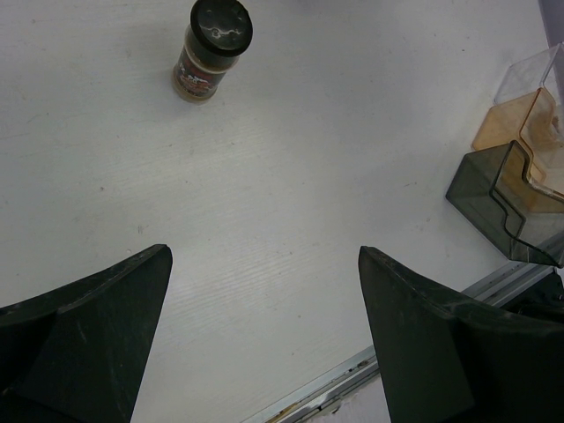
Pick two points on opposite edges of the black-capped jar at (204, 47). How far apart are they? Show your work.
True span ≈ 4.0 cm
Opposite edges: (184, 41), (239, 57)
Span in pixels = √((239 − 184)² + (57 − 41)²) = 57 px
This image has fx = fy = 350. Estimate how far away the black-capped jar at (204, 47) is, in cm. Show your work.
Distance from the camera = focal length × true span / span in pixels = 350 × 4.0 / 57 = 24.6 cm
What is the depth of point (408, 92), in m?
0.417
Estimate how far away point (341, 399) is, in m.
0.368
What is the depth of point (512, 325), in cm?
6.5
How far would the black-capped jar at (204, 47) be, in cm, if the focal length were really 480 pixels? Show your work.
Distance from the camera = focal length × true span / span in pixels = 480 × 4.0 / 57 = 33.7 cm
